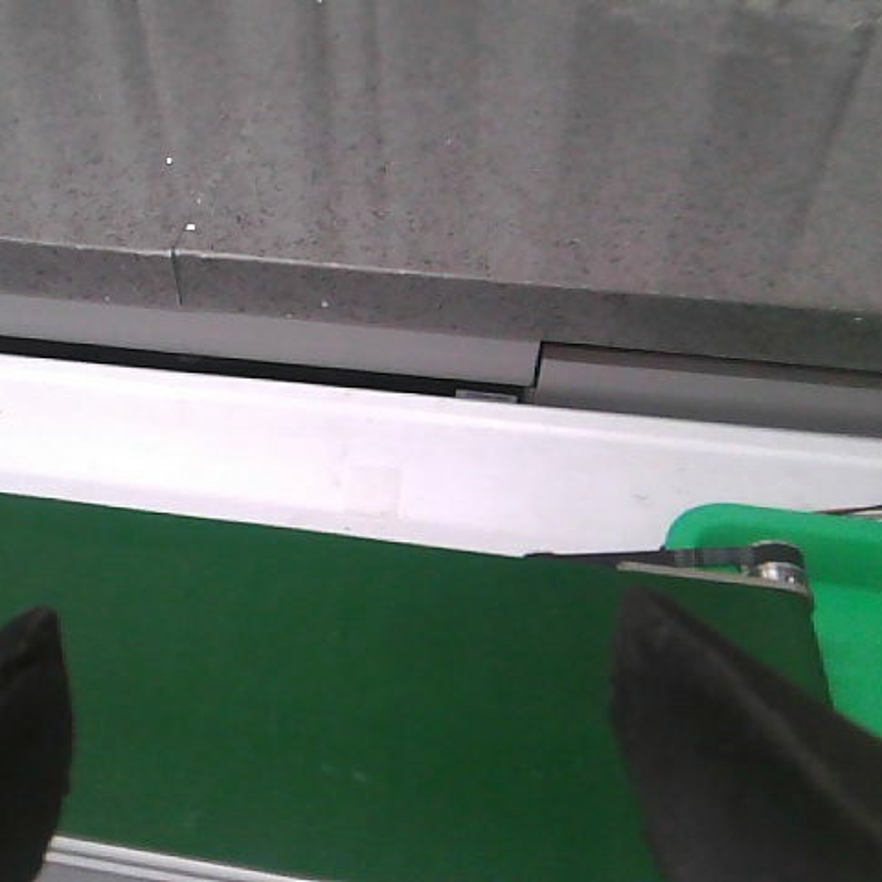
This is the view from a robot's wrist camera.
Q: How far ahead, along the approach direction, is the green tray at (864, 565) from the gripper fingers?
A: 28.7 cm.
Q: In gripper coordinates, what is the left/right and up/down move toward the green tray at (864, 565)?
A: Right: 25.7 cm, down: 14.9 cm.
